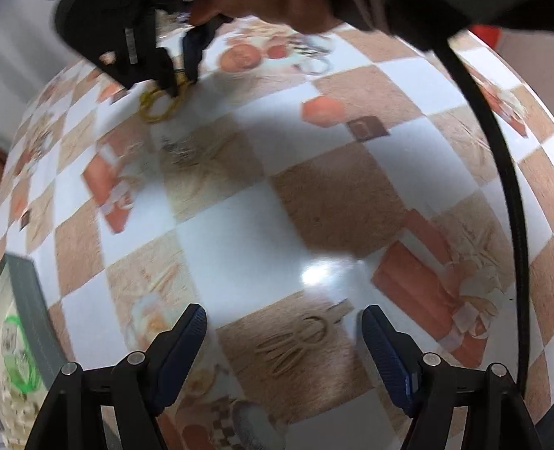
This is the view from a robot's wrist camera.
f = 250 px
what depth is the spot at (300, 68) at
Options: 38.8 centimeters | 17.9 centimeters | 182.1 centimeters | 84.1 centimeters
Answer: 17.9 centimeters
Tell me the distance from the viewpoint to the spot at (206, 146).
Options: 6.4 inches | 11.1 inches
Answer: 6.4 inches
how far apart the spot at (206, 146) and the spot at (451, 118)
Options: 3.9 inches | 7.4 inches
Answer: 7.4 inches
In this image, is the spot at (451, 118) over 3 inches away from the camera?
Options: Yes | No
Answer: Yes
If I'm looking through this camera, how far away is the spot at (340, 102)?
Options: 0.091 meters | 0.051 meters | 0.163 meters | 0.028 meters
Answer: 0.163 meters
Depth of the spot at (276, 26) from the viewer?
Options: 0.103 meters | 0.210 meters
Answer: 0.210 meters
